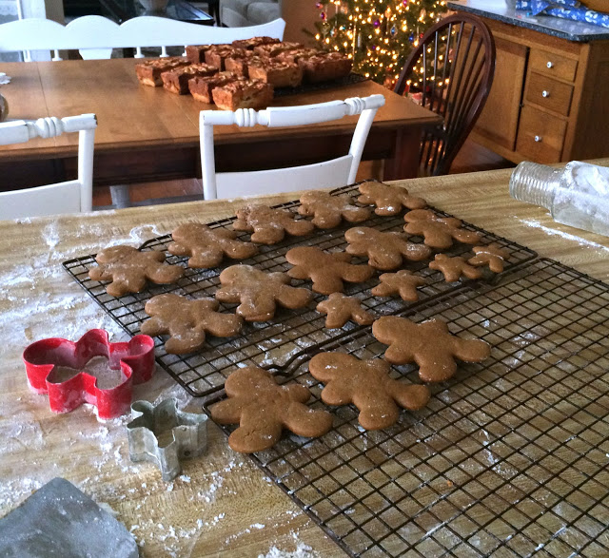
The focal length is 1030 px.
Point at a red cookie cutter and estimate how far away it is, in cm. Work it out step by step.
Location: (87, 382)
Edges: (26, 373), (153, 369)
Span in pixels = sqrt((153 - 26)^2 + (373 - 369)^2) = 127 px
Actual span ≈ 10.9 cm
Distance = focal length * actual span / span in pixels = 1030 * 10.9 / 127 = 88.4 cm
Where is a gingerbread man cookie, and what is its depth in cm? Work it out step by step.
Location: (265, 411)
Edges: (211, 405), (331, 421)
Span in pixels = sqrt((331 - 211)^2 + (421 - 405)^2) = 121 px
Actual span ≈ 9.8 cm
Distance = focal length * actual span / span in pixels = 1030 * 9.8 / 121 = 83.4 cm
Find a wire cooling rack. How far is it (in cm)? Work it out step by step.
Location: (284, 322)
Edges: (121, 326), (532, 254)
Span in pixels = sqrt((532 - 121)^2 + (326 - 254)^2) = 417 px
Actual span ≈ 39.1 cm
Distance = focal length * actual span / span in pixels = 1030 * 39.1 / 417 = 96.6 cm
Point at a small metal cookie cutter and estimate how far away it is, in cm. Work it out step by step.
Location: (166, 435)
Edges: (127, 425), (206, 445)
Span in pixels = sqrt((206 - 127)^2 + (445 - 425)^2) = 81 px
Actual span ≈ 6.5 cm
Distance = focal length * actual span / span in pixels = 1030 * 6.5 / 81 = 82.7 cm
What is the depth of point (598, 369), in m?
0.91
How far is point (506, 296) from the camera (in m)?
1.02
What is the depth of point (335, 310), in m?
0.97
